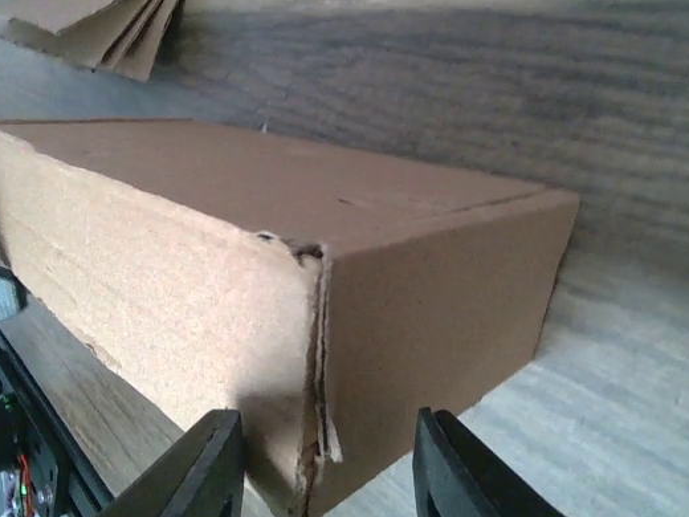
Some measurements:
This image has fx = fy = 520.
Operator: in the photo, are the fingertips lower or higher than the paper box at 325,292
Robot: lower
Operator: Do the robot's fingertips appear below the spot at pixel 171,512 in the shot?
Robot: no
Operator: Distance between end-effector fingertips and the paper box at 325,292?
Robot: 3.6cm
